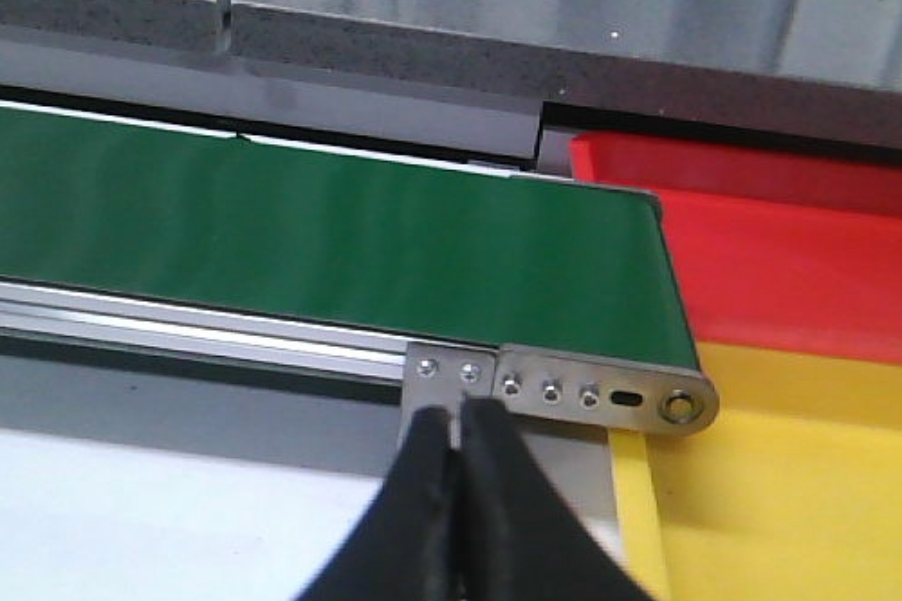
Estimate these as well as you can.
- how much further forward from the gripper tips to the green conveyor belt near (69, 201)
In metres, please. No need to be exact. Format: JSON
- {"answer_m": 0.26}
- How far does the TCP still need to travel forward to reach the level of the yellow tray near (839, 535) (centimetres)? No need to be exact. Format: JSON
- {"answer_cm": 19}
